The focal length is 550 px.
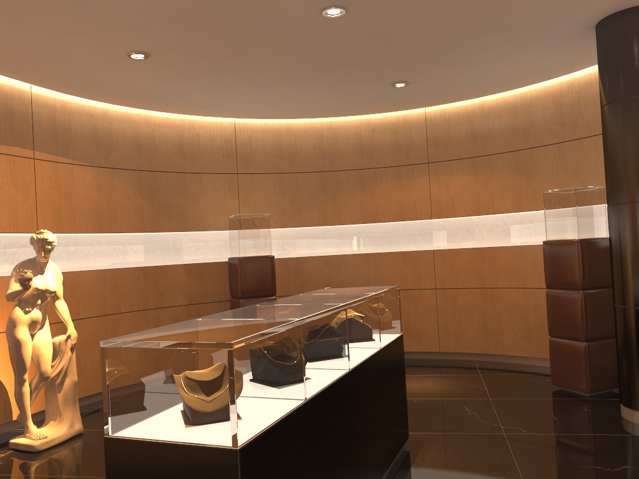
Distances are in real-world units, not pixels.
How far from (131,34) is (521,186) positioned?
4.65m

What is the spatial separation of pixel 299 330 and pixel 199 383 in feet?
1.97

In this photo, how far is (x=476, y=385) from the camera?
587 centimetres

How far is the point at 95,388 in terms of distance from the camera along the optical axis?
237 inches

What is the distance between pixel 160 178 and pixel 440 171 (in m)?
3.57

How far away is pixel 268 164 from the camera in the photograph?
24.5 feet

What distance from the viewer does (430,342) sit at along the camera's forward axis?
7315mm

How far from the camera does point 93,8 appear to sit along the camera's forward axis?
388cm

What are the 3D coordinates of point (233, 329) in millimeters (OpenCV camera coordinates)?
(-361, 374, 2311)

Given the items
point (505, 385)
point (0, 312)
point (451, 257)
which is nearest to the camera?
point (0, 312)

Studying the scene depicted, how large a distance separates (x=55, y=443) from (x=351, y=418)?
2.99m

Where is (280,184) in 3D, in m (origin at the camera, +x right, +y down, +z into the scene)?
(-0.53, -0.74, 7.50)

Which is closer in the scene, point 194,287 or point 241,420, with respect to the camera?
point 241,420

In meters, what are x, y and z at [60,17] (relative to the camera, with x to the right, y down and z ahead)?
(-1.87, -1.60, 4.00)

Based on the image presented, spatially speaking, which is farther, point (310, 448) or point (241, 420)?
point (310, 448)

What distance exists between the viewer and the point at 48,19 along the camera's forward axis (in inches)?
158

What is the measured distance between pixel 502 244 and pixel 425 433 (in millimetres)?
3143

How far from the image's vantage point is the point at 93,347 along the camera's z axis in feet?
19.8

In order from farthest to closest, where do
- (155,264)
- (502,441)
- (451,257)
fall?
(451,257) → (155,264) → (502,441)

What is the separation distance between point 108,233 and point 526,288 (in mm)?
4941

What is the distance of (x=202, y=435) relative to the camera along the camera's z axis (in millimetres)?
2002

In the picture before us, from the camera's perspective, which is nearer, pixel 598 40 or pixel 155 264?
pixel 598 40

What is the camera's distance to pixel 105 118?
20.7 ft
